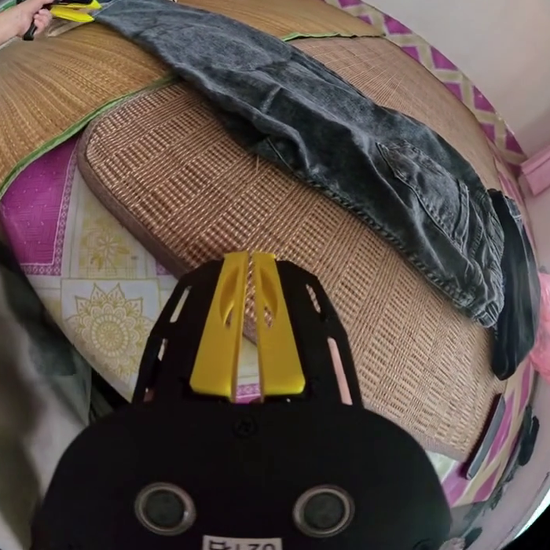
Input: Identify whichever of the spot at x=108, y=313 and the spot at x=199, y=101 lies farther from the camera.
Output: spot at x=199, y=101
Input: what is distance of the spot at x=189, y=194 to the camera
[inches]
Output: 19.2
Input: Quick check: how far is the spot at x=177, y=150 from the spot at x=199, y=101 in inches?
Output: 9.5
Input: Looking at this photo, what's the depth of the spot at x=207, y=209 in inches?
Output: 19.6
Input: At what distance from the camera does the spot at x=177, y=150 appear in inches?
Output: 19.3
